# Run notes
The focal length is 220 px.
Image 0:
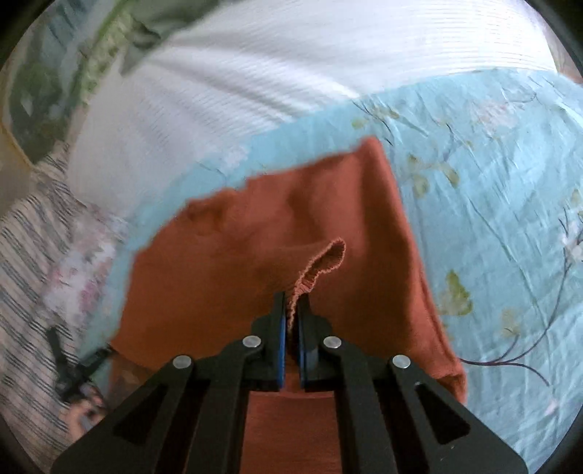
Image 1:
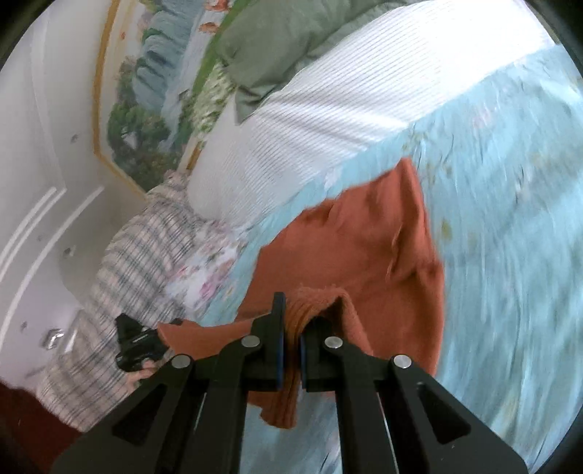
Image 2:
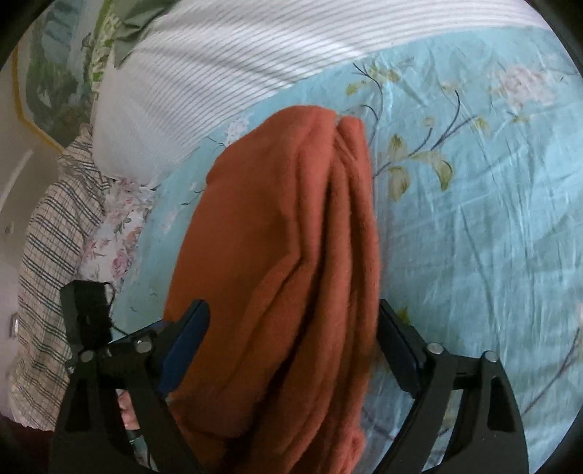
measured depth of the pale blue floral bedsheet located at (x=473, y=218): 0.089 m.
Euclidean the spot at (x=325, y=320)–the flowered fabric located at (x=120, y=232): 0.746 m.
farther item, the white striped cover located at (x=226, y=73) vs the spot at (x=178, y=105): The spot at (x=178, y=105).
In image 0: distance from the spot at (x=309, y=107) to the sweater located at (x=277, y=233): 0.235 m.
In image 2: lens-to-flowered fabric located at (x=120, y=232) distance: 0.572 m.
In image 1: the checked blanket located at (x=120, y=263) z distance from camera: 0.668 m.
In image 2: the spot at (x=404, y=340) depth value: 0.073 m.
